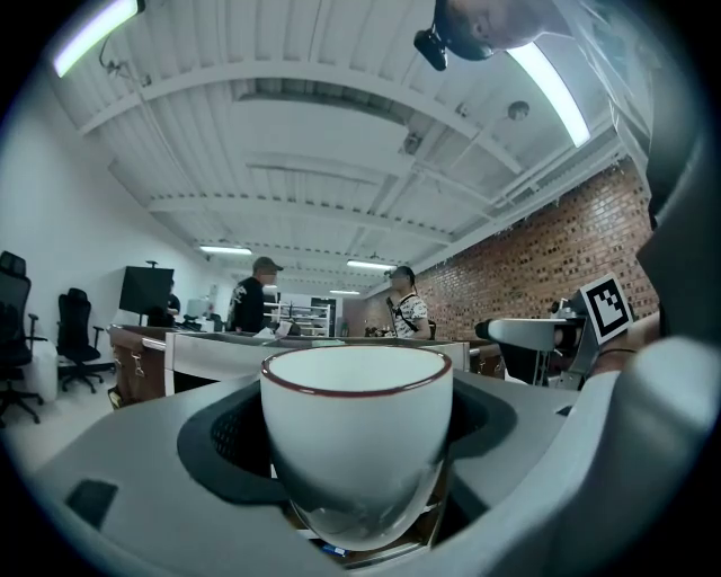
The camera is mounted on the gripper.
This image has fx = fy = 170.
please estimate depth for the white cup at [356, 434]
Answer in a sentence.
It's about 0.07 m away.
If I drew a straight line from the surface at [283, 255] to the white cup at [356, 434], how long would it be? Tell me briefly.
4.41 m or so.
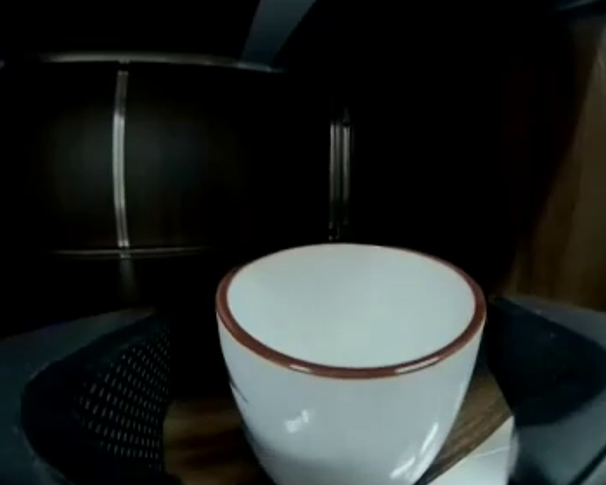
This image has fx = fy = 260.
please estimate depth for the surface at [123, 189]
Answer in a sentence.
It's about 0.37 m away.
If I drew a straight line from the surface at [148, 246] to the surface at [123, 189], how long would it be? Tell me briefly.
0.10 m or so.
